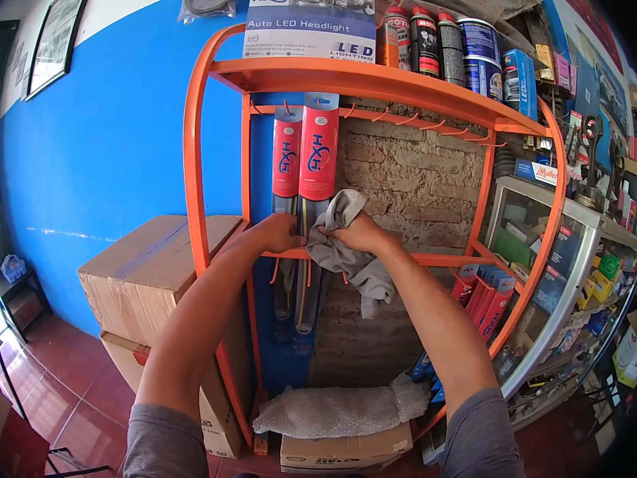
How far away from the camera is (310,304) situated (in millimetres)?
601

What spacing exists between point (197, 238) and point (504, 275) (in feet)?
2.122

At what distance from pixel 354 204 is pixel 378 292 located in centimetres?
16.1

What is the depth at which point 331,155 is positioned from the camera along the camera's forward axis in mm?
440

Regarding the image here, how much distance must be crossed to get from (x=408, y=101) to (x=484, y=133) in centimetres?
27.8

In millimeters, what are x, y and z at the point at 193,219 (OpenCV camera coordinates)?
(-177, -28, 317)

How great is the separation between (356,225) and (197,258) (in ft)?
0.917

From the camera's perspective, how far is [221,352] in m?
0.437

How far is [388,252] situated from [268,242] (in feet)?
0.633

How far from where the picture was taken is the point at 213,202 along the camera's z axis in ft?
2.050

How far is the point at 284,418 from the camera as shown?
0.520m

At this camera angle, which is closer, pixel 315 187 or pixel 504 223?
pixel 315 187

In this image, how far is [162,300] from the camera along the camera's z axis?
324mm

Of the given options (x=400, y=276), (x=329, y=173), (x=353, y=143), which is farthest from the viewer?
(x=353, y=143)

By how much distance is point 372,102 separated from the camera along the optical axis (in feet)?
1.795

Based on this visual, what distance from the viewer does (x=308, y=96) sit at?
1.292ft

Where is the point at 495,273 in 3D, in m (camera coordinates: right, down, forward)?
(0.430, 0.082, 0.471)

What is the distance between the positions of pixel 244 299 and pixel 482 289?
689mm

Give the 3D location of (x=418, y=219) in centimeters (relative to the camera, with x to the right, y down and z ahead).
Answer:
(28.6, -5.6, 66.1)

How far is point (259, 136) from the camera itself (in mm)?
552

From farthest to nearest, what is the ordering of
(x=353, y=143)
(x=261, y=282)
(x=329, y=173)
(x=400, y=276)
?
(x=261, y=282)
(x=353, y=143)
(x=329, y=173)
(x=400, y=276)

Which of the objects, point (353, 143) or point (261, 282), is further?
point (261, 282)
